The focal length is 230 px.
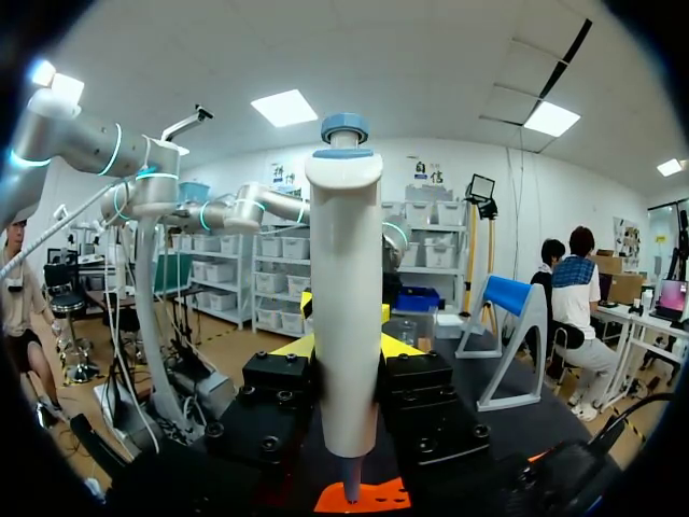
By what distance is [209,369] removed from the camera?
1008 millimetres

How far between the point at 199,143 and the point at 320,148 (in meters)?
2.008

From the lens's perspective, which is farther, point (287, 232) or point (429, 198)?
point (287, 232)

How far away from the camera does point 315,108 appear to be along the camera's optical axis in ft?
7.141

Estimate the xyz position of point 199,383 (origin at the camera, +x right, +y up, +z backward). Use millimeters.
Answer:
(-793, -697, -861)

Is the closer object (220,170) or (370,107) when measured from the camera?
(370,107)

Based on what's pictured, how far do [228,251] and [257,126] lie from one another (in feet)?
5.558

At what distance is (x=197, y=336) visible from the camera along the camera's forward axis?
2.093 metres

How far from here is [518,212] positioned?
2.312 meters

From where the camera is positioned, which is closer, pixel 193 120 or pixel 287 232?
pixel 193 120

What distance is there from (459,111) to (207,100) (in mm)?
2797

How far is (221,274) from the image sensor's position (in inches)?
112.43

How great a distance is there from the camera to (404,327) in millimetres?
704

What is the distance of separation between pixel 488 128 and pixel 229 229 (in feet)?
9.447

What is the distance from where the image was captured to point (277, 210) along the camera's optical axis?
2.779 ft

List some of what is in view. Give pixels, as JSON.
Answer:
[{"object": "orange bin", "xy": [371, 499]}, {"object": "pipette", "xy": [346, 323]}]

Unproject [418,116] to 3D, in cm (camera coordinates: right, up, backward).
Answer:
(79.1, 155.3, -218.9)

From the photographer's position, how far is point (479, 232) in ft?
7.938
